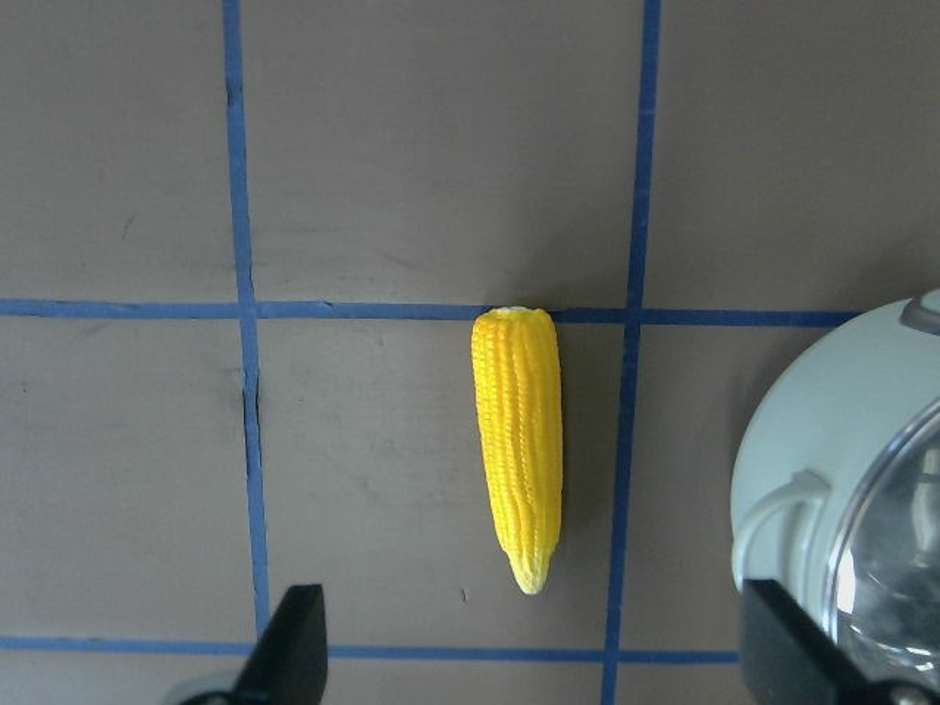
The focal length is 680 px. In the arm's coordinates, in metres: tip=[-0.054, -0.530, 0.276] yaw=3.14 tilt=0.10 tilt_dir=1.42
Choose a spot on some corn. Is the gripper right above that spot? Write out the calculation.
Corn: pixel (517, 375)
Spot straight below the gripper: (501, 375)
Gap right in the image ≈ 0.009 m
Gap up in the image ≈ 0.001 m
Image right, in the arm's axes = (cos(yaw), sin(yaw)) = (cos(3.14), sin(3.14)) = (-1.000, 0.002)
Image up, in the arm's axes = (-sin(yaw), cos(yaw)) = (-0.002, -1.000)
Move = gap right × image right + gap up × image up = 0.009 × (-1.000, 0.002) + 0.001 × (-0.002, -1.000) = (-0.009, -0.001) m
New position = tip + move = (-0.054, -0.530) + (-0.009, -0.001) = (-0.063, -0.531) m
Length of the move = √((-0.009)² + (-0.001)²) = 0.009 m
Lined up (within 0.02 m)? 0.009 < 0.02, so yes
